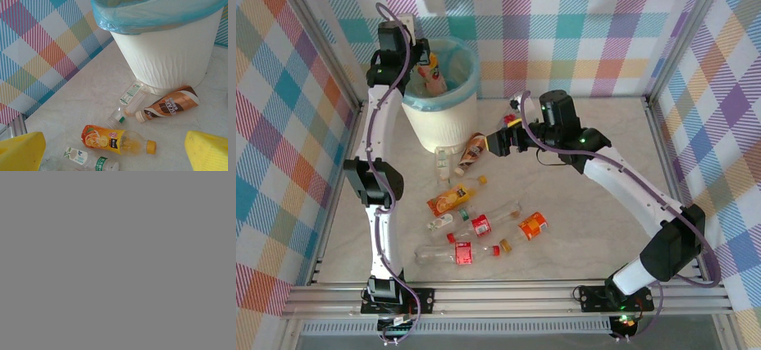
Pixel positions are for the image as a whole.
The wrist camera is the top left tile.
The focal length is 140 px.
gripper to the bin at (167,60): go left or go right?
Right for the bin at (167,60).

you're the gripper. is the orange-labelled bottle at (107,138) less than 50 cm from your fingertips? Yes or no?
Yes.

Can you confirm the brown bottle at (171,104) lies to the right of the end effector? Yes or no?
Yes.

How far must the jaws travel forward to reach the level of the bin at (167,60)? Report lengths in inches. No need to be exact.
8 in from the fingertips.

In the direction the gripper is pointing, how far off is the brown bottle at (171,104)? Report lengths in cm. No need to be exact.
23 cm along the approach axis.

